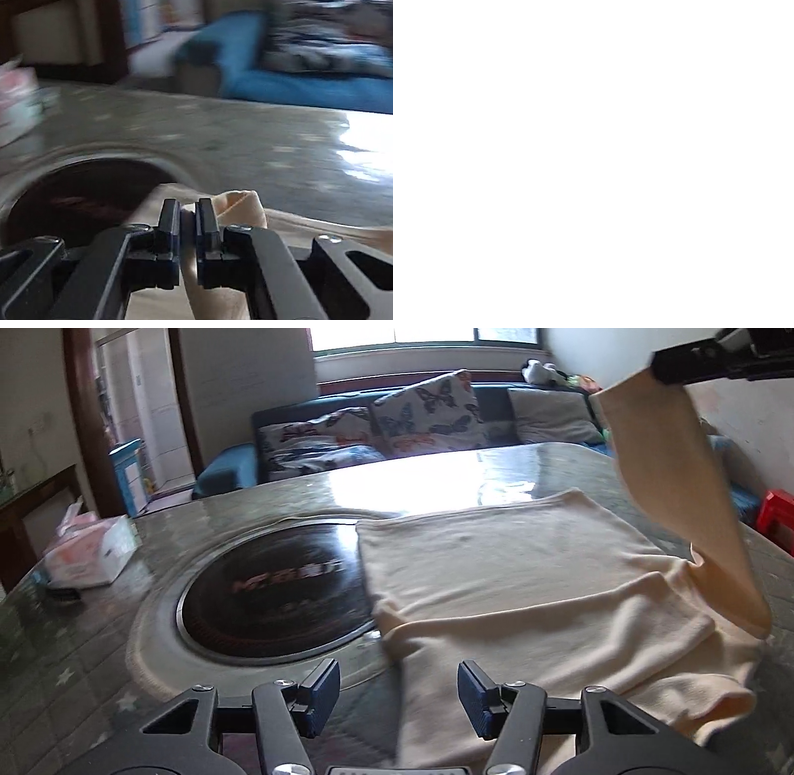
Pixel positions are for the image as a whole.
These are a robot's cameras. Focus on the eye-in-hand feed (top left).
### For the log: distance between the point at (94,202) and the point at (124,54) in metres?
2.440m

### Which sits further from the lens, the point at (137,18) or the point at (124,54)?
the point at (137,18)

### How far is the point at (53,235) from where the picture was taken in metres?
0.435m

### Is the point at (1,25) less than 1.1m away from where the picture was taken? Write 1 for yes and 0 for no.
0

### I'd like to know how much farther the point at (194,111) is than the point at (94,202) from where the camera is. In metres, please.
0.196m

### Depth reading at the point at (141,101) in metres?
0.741m

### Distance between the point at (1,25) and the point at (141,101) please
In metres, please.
2.091m

